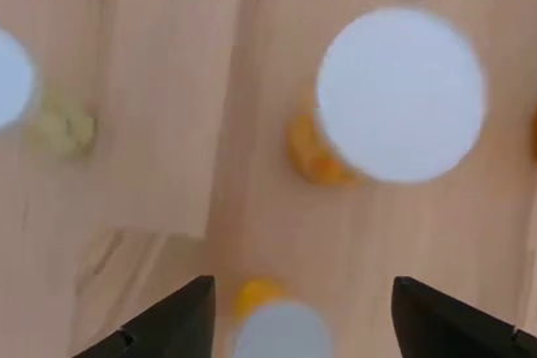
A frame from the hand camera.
- Looking through the gripper camera, what's the vertical distance between the gripper's aim line and the small white cap @ column 399, row 113 (centimeters)?
= up 4.4
- Where is the small white cap @ column 399, row 113 left-right relative to the gripper fingers, and how far (centimeters)?
= right 2.2
- If the hand keeps moving straight where it points, how far until the fingertips are level with the small white cap @ column 399, row 113 (centimeters)? Leave out the unit.
= 1.3
